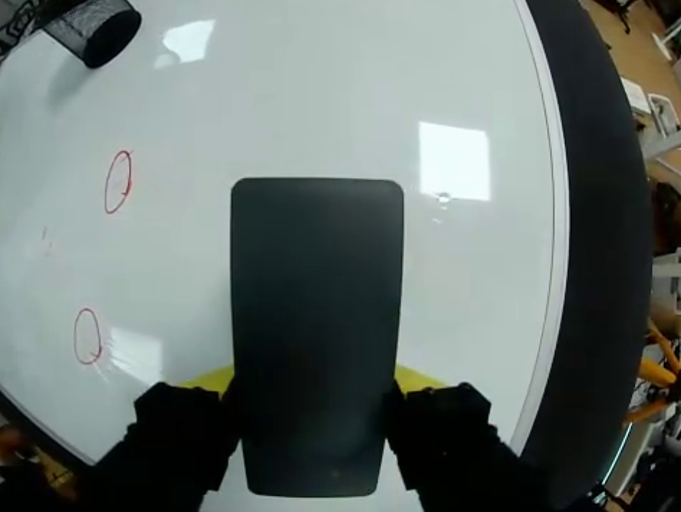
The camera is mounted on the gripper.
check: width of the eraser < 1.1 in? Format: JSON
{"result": false}
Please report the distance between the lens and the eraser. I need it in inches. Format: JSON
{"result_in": 3.2}
